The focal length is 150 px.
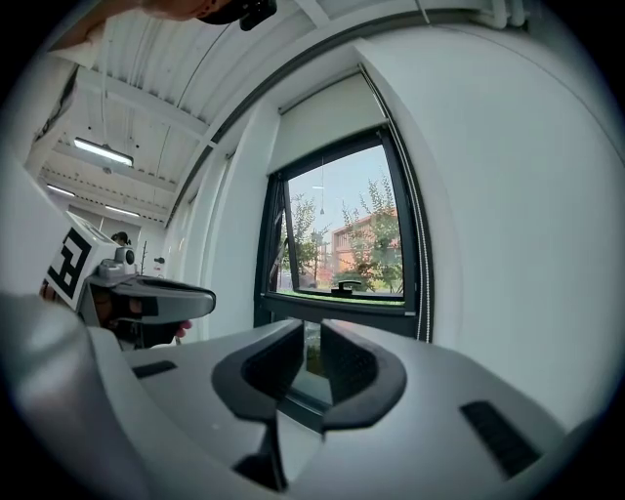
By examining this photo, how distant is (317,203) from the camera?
0.84 metres

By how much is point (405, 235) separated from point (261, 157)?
91.5 cm

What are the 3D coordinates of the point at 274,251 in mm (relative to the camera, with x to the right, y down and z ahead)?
(-226, 27, 848)

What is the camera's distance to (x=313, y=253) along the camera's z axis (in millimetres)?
862

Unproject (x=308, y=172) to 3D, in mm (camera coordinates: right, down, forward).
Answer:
(-33, -471, 874)

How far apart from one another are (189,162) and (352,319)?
108.22 inches

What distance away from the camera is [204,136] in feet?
4.15

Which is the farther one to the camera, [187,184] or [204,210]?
[187,184]

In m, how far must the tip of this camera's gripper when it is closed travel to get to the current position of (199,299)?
0.11

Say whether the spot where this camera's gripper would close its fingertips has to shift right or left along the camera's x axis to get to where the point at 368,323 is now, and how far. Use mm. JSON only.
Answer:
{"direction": "right", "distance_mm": 192}

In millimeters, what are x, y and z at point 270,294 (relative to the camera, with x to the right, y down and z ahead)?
(-215, 243, 714)

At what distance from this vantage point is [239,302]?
2.125ft

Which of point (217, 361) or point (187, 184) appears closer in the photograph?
point (217, 361)

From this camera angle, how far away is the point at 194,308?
0.394 feet

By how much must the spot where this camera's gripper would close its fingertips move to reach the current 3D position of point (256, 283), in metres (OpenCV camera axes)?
(-0.294, 0.142, 0.632)

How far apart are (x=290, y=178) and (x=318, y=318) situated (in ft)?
2.76

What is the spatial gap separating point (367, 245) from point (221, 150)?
195.3 cm

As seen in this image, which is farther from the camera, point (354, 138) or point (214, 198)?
point (214, 198)

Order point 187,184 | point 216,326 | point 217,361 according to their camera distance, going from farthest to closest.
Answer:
point 187,184 → point 216,326 → point 217,361

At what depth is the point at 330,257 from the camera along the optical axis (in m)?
0.80

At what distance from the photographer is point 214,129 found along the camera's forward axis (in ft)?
3.94

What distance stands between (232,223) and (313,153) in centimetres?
54.4

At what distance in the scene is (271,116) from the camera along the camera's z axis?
91.6 cm

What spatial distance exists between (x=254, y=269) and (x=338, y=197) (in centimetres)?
58.9

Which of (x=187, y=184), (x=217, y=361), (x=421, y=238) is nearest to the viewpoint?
(x=217, y=361)

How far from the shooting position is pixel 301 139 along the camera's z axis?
2.463 feet

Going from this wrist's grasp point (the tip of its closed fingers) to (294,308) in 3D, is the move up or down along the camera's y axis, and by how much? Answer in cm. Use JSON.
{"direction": "down", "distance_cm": 21.9}
